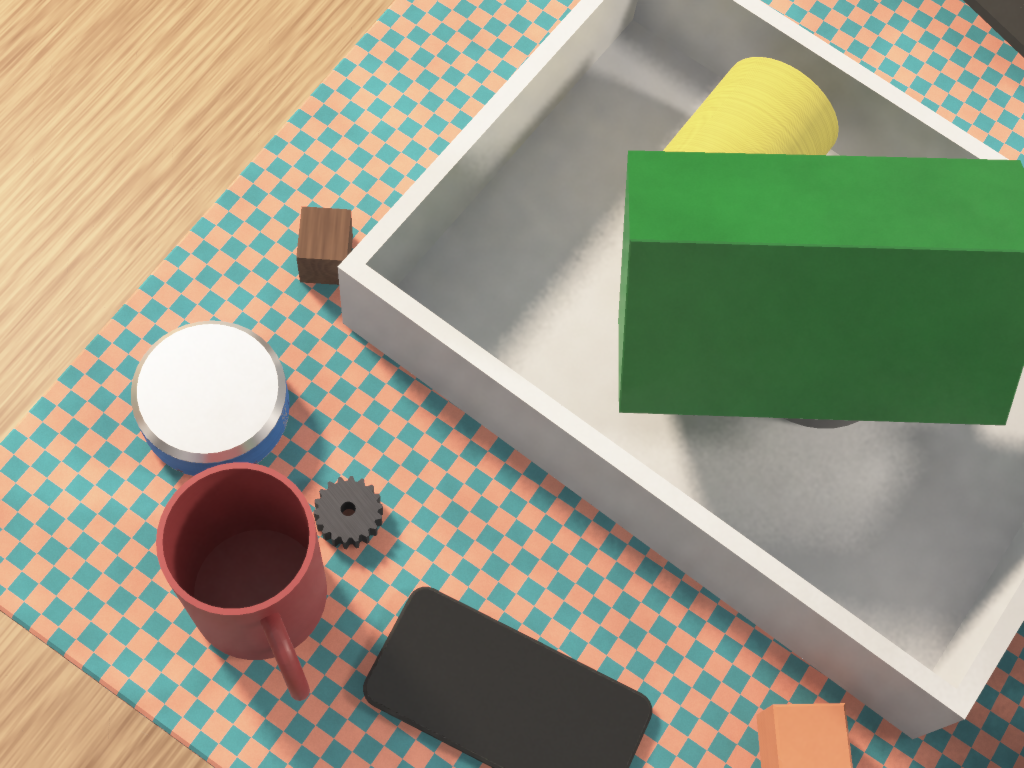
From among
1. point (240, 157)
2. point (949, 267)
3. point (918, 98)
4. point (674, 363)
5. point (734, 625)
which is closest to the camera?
point (949, 267)

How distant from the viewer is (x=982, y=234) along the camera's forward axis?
0.66m

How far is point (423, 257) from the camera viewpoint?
83.8cm

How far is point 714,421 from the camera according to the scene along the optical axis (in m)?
0.81

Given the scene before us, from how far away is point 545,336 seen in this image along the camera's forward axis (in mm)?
825

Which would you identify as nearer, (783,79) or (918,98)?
(783,79)

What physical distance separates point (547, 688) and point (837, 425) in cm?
23.3

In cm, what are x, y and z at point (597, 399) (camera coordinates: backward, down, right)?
(-81.2, 0.9, 5.0)

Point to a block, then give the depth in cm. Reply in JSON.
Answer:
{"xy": [323, 243], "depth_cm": 80.3}

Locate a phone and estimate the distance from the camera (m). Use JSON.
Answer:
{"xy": [501, 691], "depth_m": 0.739}

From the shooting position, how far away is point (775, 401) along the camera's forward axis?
0.72 metres

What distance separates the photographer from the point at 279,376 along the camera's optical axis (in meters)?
0.77

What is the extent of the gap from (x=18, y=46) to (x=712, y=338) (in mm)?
1236

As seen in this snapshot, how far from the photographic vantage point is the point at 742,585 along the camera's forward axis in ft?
2.42

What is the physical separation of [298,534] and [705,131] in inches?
12.69

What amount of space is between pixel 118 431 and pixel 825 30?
1.735ft

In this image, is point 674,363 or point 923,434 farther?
point 923,434

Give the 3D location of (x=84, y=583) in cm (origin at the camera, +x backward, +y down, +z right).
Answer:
(-75.2, 10.9, -23.3)

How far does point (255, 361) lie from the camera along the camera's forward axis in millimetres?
770
